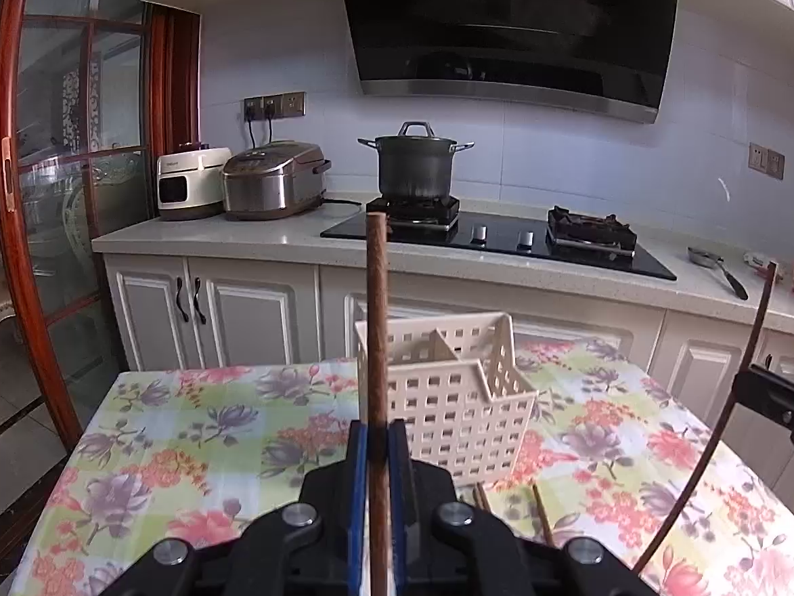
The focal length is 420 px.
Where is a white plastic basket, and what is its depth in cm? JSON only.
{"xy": [460, 394], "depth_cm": 32.1}
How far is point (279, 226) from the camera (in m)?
1.031
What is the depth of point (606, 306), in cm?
73.2
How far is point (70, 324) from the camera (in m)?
1.162
